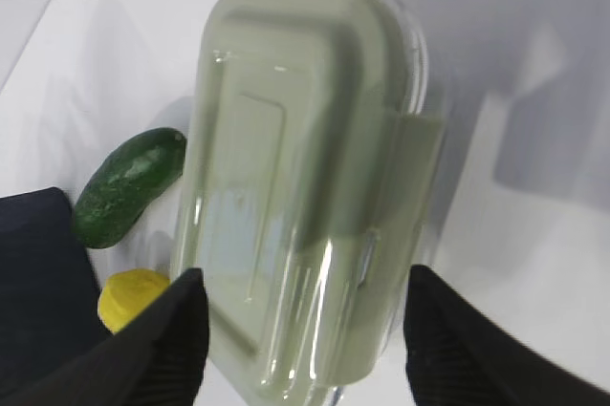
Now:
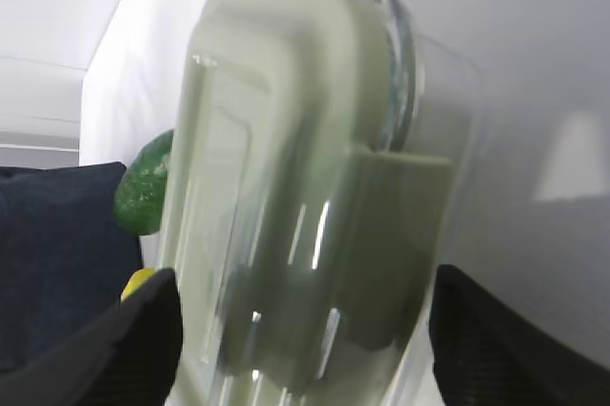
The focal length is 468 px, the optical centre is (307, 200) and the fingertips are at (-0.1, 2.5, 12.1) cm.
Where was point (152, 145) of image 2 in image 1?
[119, 151]
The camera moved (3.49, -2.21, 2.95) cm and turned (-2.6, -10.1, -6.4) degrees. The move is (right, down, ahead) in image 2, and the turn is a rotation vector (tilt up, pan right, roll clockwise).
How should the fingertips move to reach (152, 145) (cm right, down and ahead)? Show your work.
Same point in image 1: (119, 151)
Lens distortion: small
Without the rotation = (119, 151) rotated by (2.6, 10.1, 6.4) degrees = (216, 117)
Disparity in x = 216 − 152 = 64 px
Pixels from centre = 216 − 307 = -91 px
Depth = (focal length × move right − pixels from centre × move ahead) ÷ disparity = (468 × 3.49 − (-91) × 2.95) ÷ 64 = (1633.32 − (-268.45)) ÷ 64 = 1901.77 ÷ 64 = 29.7 cm
Right of the camera ≈ -9.7 cm
Down from the camera ≈ -3.4 cm
From the fingertips = (right, down, depth) − fingertips = (-9.7, -3.4, 29.7) − (-0.1, 2.5, 12.1) = (-9.6, -5.9, 17.6) cm
Would the fingertips close on that exact spot? no
